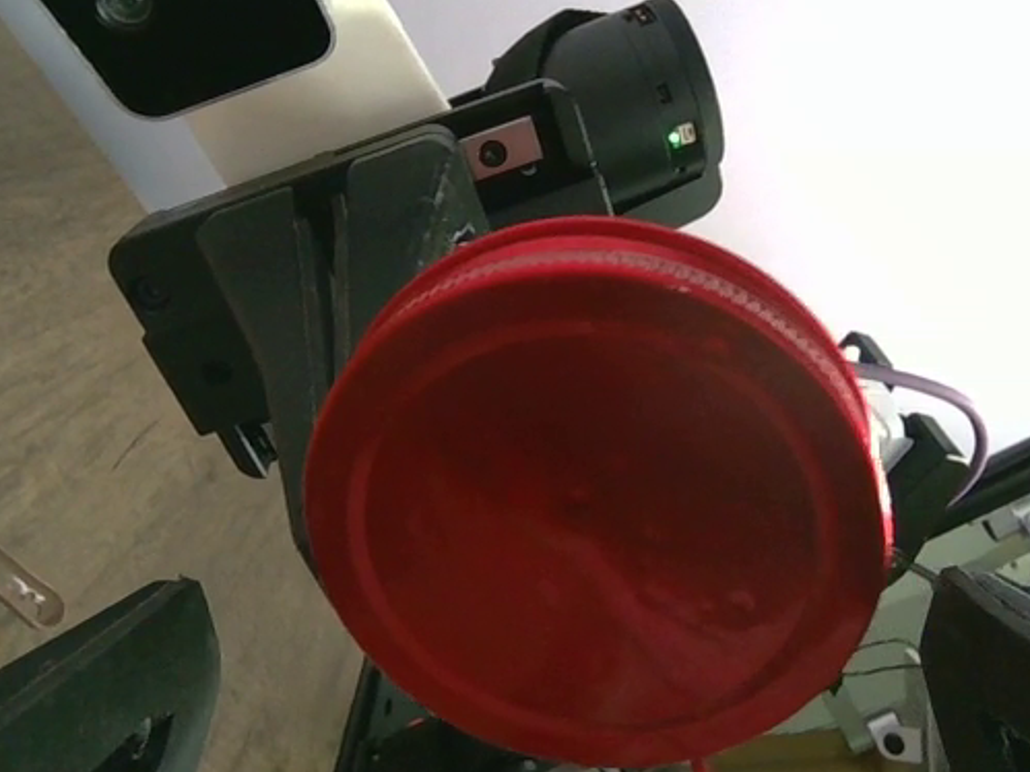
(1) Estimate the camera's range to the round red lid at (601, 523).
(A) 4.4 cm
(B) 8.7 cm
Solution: (B)
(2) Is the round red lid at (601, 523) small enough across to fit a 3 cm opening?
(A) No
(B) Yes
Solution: (A)
